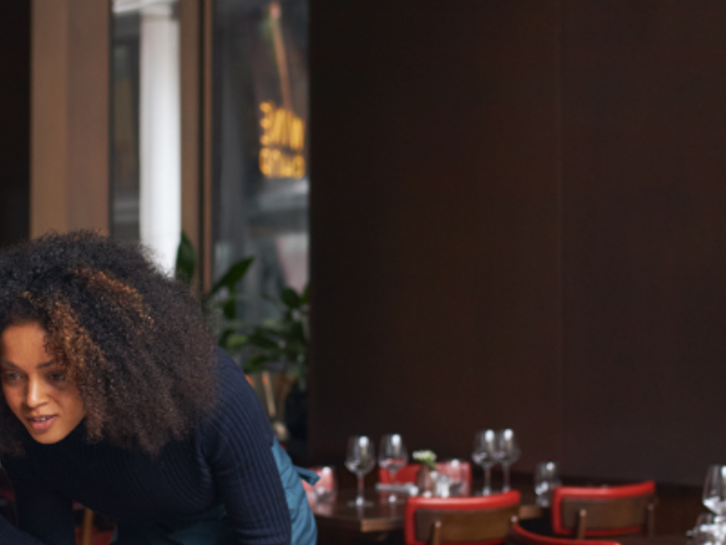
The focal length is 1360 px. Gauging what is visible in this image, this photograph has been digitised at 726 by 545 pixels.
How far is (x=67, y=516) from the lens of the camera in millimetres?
2119

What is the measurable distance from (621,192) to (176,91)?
3.40 metres

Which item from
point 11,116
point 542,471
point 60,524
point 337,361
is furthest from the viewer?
point 11,116

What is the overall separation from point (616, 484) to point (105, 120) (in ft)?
13.1

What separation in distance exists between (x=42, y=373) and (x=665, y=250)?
3.47 metres

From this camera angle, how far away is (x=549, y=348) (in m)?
5.21

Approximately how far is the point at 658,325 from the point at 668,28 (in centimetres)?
104

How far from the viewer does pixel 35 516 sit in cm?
209

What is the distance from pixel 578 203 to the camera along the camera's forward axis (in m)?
5.15

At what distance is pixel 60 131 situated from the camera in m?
7.52

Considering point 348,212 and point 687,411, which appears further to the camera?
point 348,212

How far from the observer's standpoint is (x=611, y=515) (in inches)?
169

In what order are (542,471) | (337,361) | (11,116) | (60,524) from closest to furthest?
1. (60,524)
2. (542,471)
3. (337,361)
4. (11,116)

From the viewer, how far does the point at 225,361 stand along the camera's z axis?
2061 millimetres

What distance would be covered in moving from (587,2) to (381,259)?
1.38 meters

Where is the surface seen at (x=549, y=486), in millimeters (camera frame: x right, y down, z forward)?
(615, 708, 4559)

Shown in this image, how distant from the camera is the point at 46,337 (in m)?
1.73

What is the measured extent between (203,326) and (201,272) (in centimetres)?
554

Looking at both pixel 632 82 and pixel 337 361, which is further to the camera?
pixel 337 361

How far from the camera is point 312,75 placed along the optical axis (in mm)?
6184

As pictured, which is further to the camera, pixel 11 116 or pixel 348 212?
pixel 11 116

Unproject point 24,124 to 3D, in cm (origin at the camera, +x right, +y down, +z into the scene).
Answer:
(-187, -82, 745)

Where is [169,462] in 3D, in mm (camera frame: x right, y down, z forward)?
(-284, 279, 1979)
